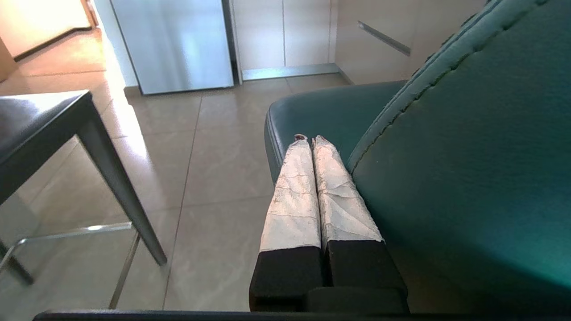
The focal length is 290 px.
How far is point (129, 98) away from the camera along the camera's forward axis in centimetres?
197.5

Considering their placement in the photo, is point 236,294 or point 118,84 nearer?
point 236,294

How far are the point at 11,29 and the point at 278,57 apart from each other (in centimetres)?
262.6

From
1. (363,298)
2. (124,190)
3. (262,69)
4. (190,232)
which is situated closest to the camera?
(363,298)

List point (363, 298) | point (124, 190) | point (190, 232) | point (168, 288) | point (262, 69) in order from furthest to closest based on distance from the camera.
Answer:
point (262, 69)
point (190, 232)
point (168, 288)
point (124, 190)
point (363, 298)

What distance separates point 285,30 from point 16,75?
234.3cm

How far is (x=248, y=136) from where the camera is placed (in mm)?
1525

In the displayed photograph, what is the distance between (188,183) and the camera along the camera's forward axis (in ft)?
4.015

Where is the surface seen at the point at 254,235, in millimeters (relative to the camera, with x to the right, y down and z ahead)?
(-115, 250, 994)

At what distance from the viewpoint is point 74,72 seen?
2439mm

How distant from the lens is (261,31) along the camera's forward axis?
193.7 centimetres

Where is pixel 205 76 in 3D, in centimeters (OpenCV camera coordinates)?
(-55.9, -59.5, 195.8)

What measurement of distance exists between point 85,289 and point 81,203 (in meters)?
0.433

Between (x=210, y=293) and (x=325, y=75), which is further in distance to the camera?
(x=325, y=75)

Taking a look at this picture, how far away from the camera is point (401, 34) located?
118.2 centimetres

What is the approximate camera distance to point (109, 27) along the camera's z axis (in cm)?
171.0

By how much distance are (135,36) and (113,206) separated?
1.161 meters

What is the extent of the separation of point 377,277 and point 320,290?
16 mm

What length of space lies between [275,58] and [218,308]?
172.3 centimetres

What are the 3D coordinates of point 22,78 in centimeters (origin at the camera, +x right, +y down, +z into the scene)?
(-219.5, -70.1, 234.3)

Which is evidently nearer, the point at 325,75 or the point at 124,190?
the point at 124,190

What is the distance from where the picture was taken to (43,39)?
3018mm

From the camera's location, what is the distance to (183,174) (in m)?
1.281
